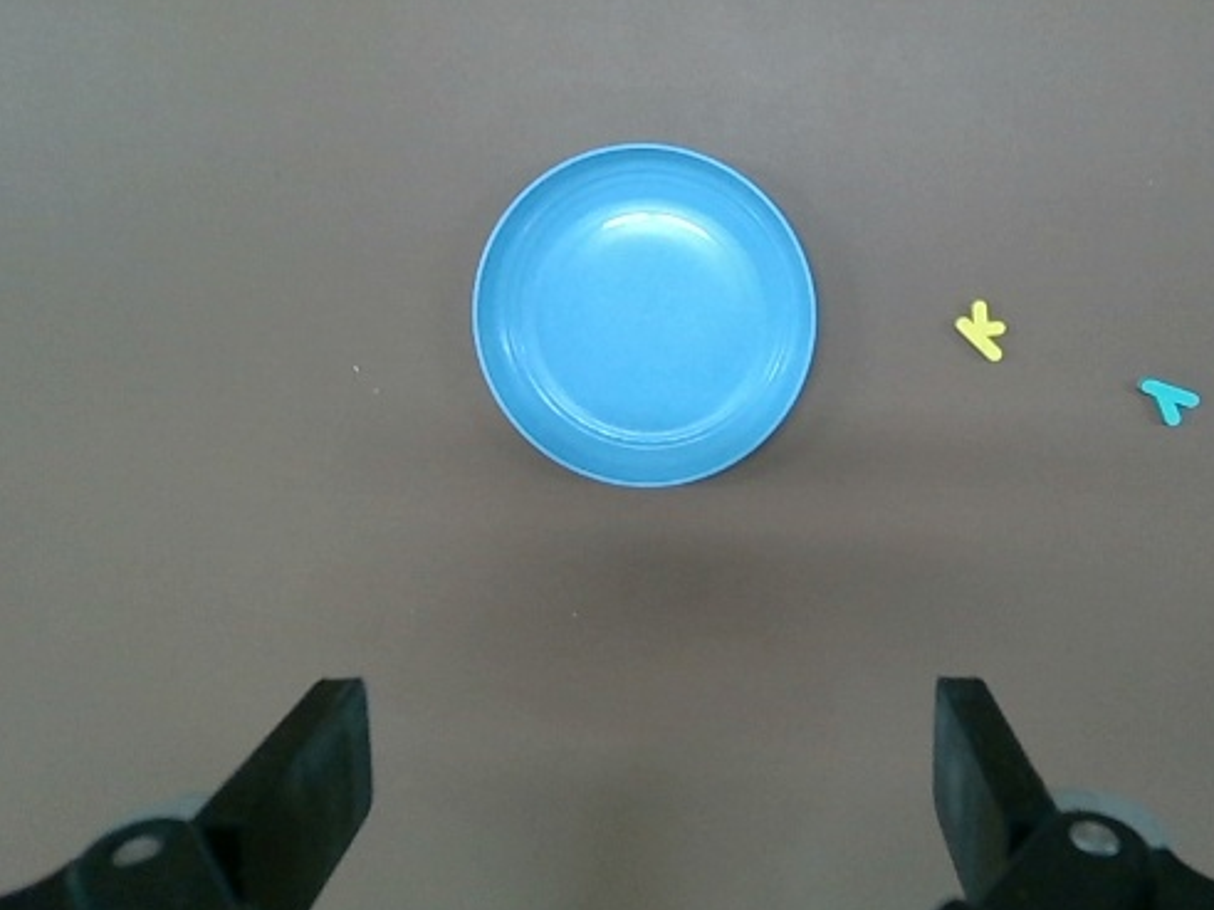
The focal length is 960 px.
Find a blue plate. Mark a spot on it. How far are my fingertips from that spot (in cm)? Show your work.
Where the fingertips would meet: at (654, 699), depth ≈ 16.4 cm
Blue plate: at (644, 312), depth ≈ 56.7 cm
Ahead = object depth - fingertip depth = 56.7 - 16.4 = 40.3 cm
Right of the fingertips ≈ -3.1 cm
Down from the fingertips ≈ -7.7 cm
Straight-line distance = √(ahead² + right² + down²) = √(40.3² + (-3.1)² + (-7.7)²) = 41.1 cm
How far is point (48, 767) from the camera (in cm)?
62.6
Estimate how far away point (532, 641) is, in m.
0.600
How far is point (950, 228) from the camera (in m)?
0.558
